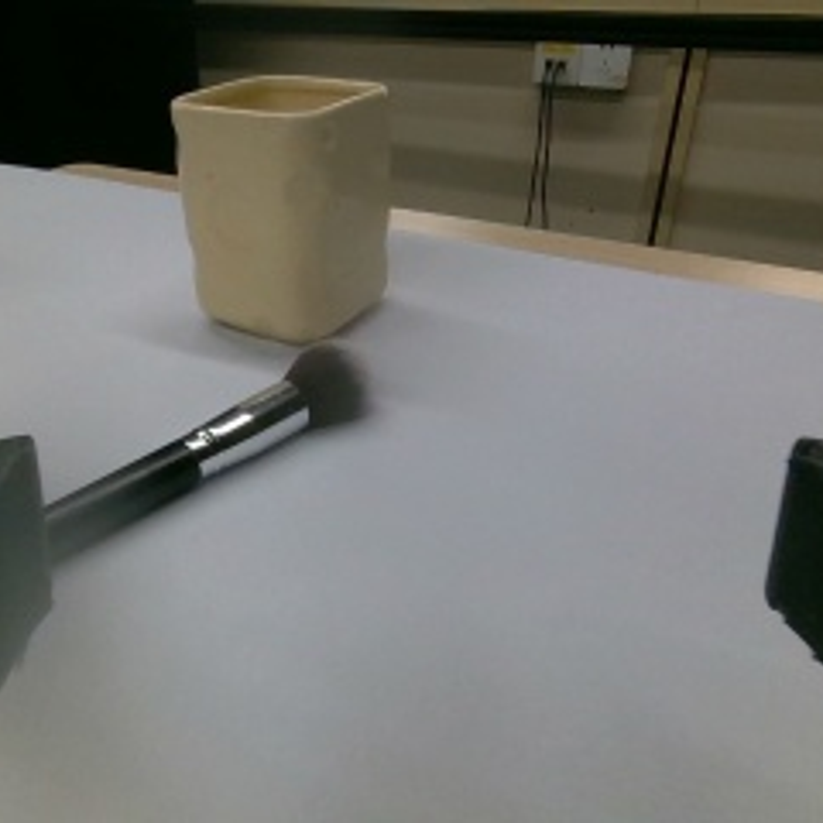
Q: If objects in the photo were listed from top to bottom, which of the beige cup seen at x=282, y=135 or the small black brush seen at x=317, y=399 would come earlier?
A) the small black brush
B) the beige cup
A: B)
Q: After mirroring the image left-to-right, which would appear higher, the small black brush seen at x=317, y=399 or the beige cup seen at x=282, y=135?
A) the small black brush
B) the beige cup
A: B)
